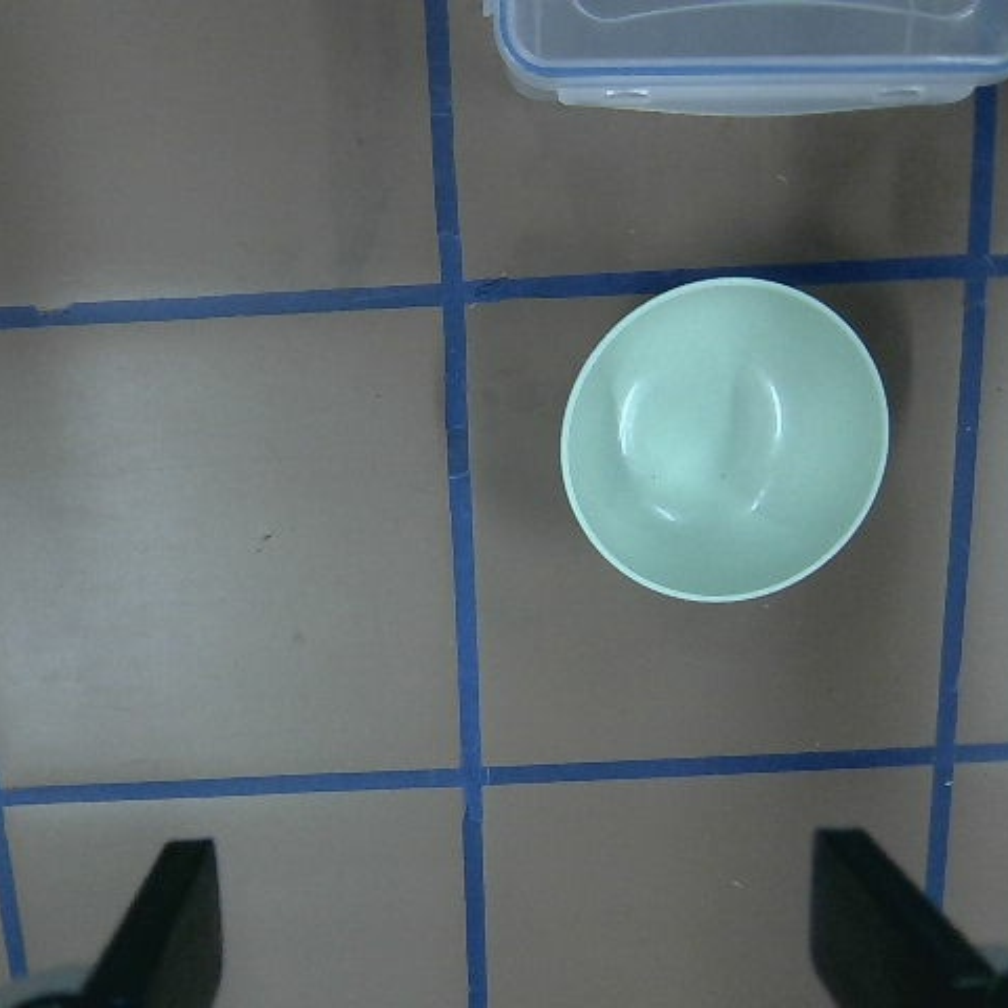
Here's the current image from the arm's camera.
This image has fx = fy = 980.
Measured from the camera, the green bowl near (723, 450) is 45.2 cm away.
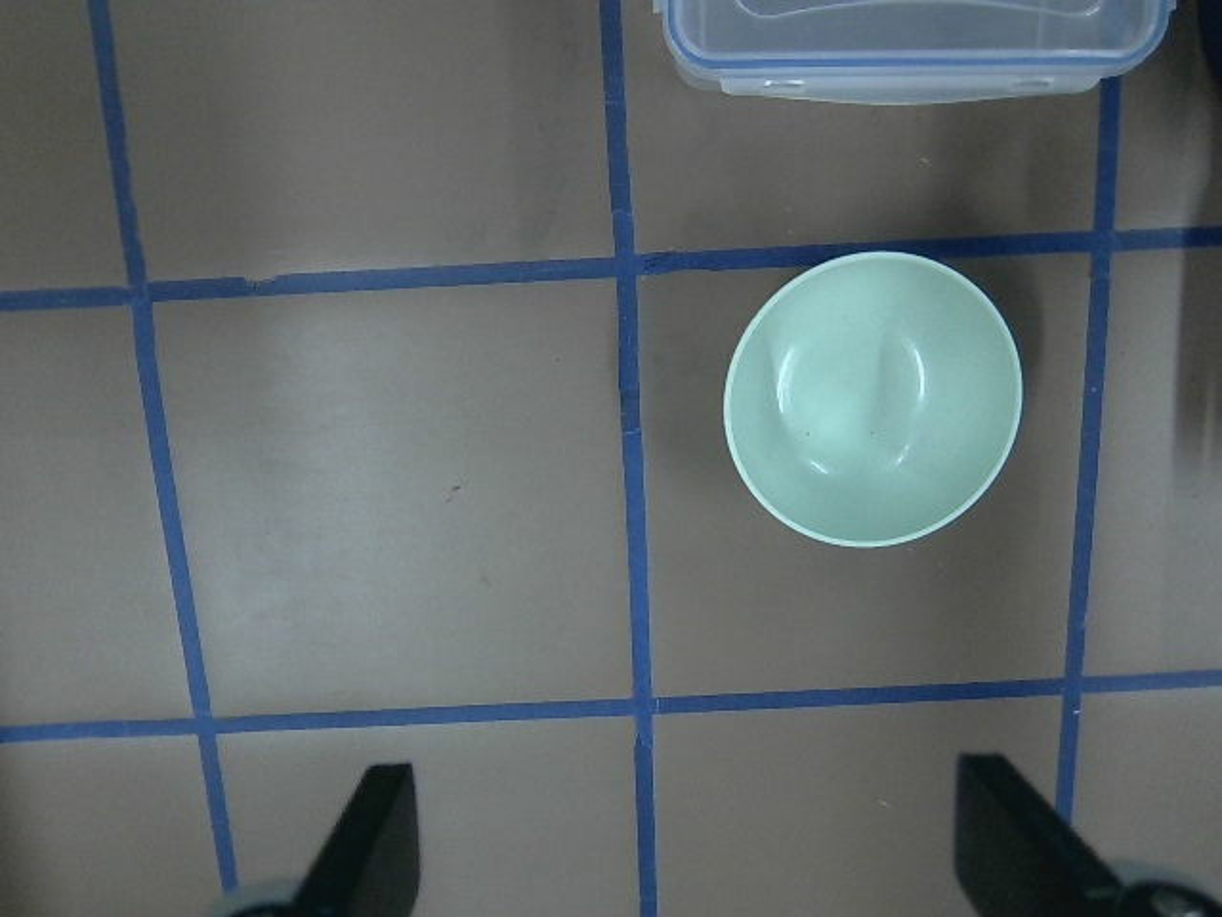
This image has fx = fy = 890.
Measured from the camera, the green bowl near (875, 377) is 44.8 cm away.
